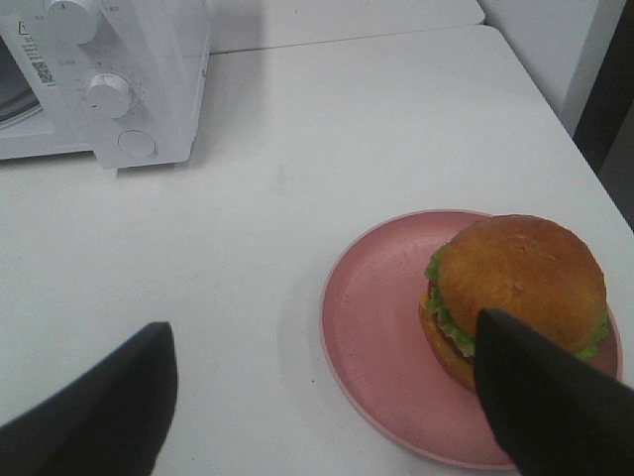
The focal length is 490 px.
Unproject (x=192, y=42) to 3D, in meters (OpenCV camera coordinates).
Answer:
(-0.147, -0.208, 0.588)

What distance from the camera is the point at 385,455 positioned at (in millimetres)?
331

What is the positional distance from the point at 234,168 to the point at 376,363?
274mm

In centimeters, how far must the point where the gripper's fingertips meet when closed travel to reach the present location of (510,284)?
18.0

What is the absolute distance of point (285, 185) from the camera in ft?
1.690

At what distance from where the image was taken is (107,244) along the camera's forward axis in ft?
1.573

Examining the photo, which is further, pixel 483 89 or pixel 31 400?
pixel 483 89

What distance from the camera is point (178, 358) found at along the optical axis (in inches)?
15.41

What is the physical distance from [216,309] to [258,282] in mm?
43

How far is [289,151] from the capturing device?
0.553m

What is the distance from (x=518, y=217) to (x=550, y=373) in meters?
0.226

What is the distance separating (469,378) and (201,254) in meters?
0.258

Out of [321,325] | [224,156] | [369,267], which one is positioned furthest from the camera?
[224,156]

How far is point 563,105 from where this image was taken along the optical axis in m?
0.590

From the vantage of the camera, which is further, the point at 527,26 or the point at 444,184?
the point at 527,26

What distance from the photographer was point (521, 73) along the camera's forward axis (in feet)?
2.027

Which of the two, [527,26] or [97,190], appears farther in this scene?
[527,26]

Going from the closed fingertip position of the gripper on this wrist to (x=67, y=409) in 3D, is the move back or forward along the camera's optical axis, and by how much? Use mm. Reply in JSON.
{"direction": "back", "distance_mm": 37}

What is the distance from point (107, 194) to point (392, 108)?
0.336 m

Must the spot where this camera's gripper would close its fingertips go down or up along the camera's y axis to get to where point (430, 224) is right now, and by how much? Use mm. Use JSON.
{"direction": "up", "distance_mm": 34}

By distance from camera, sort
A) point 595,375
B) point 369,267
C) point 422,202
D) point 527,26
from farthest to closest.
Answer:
point 527,26 > point 422,202 > point 369,267 > point 595,375

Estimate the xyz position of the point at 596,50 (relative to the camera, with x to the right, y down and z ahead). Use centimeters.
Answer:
(30.3, -18.2, 54.0)

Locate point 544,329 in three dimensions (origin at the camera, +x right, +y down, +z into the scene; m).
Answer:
(0.117, 0.057, 0.257)

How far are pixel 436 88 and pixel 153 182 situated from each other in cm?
35.4

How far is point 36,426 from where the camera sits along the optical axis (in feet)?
0.244

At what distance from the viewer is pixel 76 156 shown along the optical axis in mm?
573

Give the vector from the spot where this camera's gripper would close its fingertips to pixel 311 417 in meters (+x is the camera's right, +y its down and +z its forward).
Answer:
(-0.009, 0.102, 0.236)
